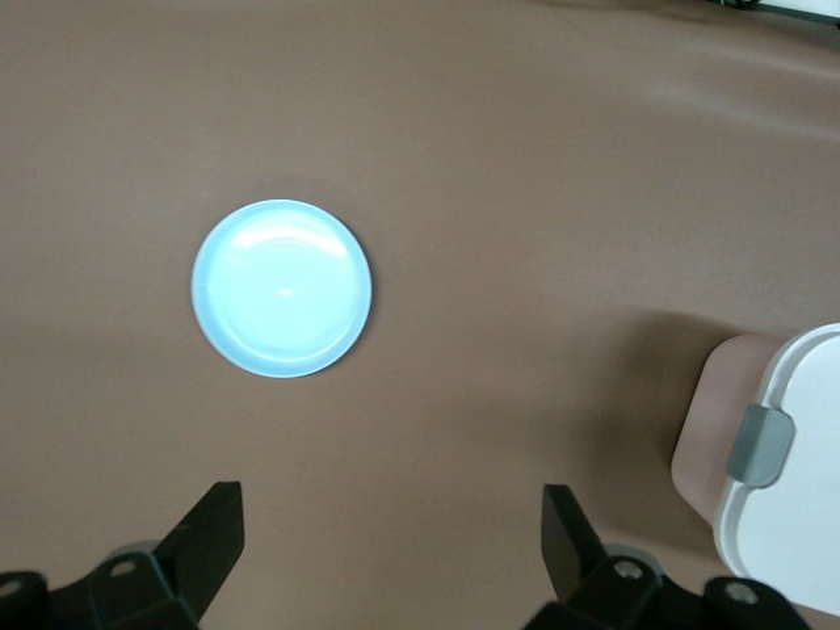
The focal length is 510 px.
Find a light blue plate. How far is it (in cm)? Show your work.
Location: (281, 272)
Endpoints: (192, 288), (370, 288)
Size in pixels = 370 - 192 = 178 px
Real size ≈ 18.7 cm
Depth = focal length · real size / size in pixels = 510 · 18.7 / 178 = 53.6 cm
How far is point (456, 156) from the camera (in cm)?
53.9
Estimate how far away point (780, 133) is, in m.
0.542
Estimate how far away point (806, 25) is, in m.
0.539
